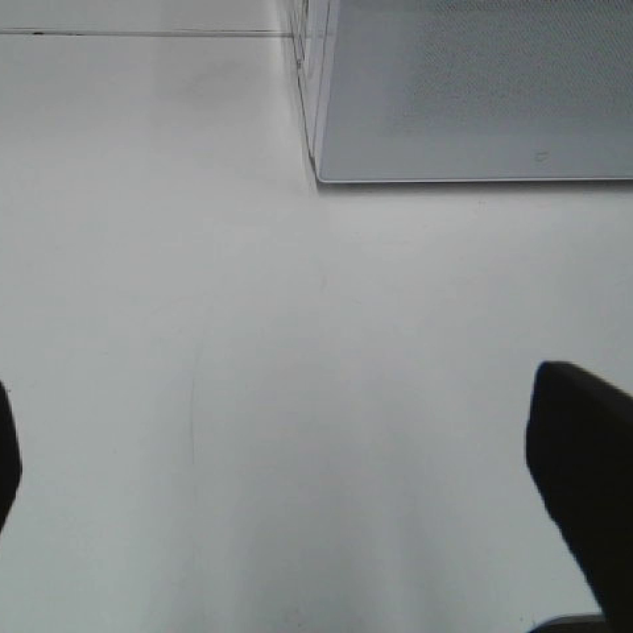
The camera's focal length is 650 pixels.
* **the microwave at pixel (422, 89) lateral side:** right
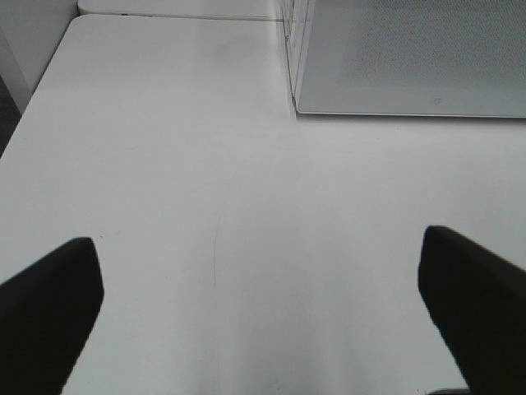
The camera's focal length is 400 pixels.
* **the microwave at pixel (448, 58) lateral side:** right
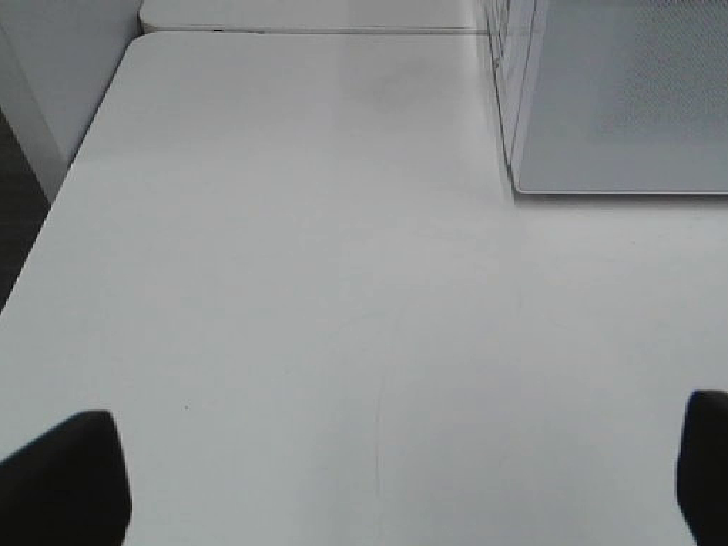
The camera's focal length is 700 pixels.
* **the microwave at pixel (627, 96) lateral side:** right
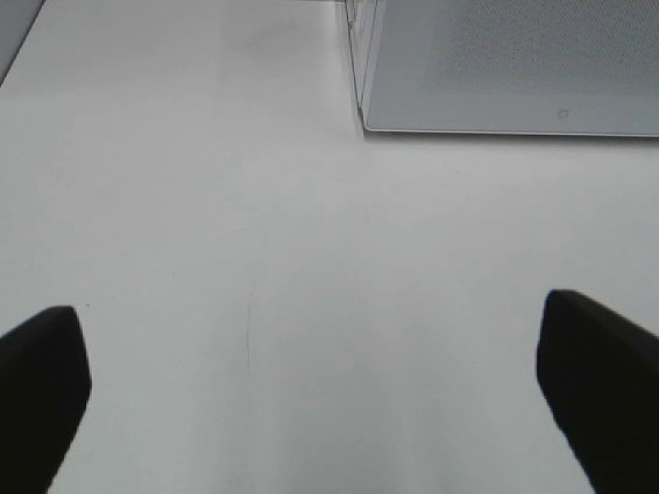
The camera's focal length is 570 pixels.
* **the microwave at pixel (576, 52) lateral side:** right
